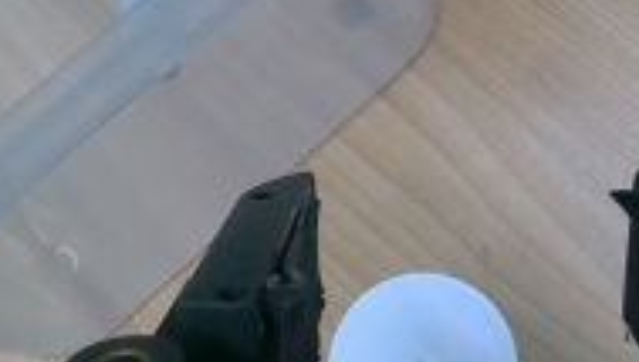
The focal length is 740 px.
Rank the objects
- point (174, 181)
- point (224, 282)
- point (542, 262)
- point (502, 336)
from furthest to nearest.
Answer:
point (542, 262) > point (174, 181) > point (502, 336) > point (224, 282)

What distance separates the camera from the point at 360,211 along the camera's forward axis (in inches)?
8.75

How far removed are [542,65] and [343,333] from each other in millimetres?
118

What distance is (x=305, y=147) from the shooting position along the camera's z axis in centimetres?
22.5

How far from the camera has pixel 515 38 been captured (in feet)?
0.762

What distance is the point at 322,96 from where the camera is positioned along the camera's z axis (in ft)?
0.688

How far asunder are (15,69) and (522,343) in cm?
18.7

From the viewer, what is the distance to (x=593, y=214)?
0.686ft

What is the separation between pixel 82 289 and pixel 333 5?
9.6cm

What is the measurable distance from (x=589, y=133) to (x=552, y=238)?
3.6 cm

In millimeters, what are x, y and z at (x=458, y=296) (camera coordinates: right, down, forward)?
(30, 25, 157)

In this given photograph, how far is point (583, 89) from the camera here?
8.76 inches

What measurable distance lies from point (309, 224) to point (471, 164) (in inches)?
5.12

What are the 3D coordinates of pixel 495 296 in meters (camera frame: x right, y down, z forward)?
(0.051, 0.033, 0.207)

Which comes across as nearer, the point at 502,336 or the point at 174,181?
the point at 502,336

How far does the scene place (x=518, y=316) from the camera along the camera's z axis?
0.204 m

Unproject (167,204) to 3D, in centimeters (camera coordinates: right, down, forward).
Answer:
(-3.8, 0.6, 19.3)

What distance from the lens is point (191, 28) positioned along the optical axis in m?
0.140

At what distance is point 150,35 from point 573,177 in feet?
0.441

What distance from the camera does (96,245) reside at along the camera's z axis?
0.184m

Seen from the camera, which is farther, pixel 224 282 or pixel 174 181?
pixel 174 181

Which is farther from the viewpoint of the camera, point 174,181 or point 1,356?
point 1,356

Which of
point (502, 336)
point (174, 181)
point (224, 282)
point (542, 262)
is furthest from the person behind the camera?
point (542, 262)
